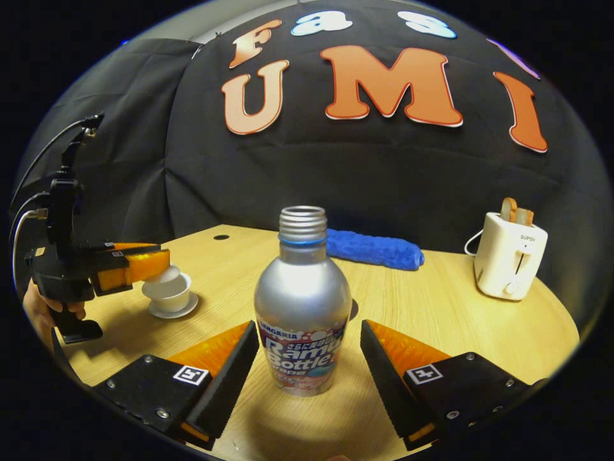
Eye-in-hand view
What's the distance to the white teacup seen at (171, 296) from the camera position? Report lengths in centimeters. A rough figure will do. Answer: ~24 centimeters
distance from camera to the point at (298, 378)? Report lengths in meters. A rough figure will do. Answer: ~0.12 meters
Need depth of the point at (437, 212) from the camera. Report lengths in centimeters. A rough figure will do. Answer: ~48 centimeters
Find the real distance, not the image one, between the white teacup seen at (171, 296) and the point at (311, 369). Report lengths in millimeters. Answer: ~241 millimeters
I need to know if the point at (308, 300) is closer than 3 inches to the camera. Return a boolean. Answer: false
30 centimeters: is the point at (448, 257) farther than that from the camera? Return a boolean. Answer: true
